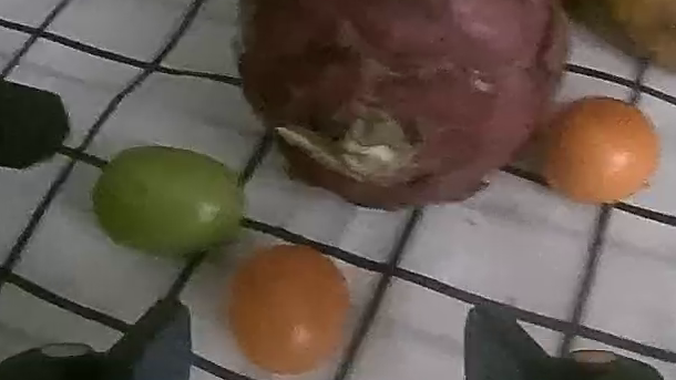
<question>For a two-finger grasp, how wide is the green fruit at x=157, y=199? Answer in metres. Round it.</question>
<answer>0.03 m</answer>
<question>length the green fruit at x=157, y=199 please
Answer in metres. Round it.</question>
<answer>0.04 m</answer>
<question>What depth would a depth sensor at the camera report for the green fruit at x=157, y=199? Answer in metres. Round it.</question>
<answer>0.20 m</answer>
